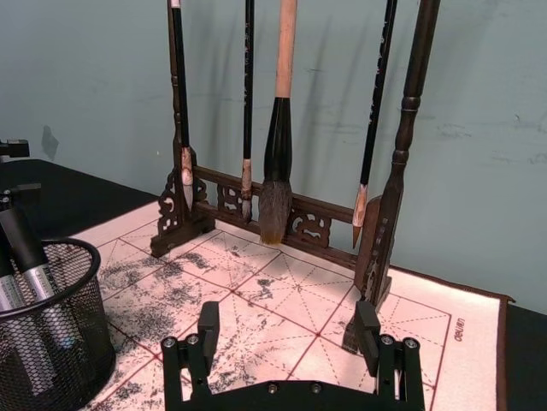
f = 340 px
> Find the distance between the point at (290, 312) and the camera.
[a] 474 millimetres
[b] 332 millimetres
b
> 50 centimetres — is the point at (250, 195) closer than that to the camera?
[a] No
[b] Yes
b
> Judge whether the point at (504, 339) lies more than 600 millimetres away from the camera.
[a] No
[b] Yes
a
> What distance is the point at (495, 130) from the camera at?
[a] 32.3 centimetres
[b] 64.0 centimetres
a
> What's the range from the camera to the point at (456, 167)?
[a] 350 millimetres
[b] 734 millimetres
a
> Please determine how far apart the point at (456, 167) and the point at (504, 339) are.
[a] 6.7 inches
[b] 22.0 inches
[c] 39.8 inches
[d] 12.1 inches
a
